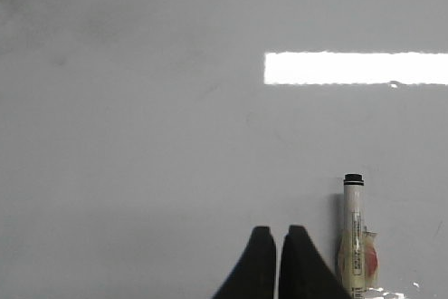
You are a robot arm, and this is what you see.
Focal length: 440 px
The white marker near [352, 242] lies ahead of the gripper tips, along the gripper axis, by 0.181 m.
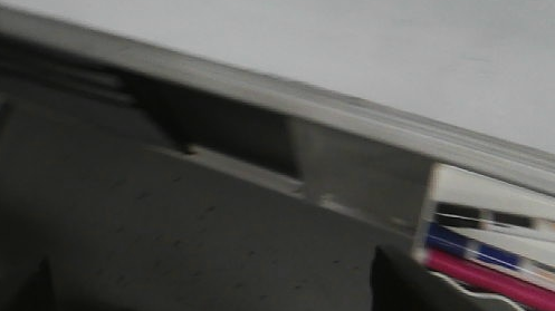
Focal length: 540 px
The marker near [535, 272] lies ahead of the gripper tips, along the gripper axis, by 0.218 m.
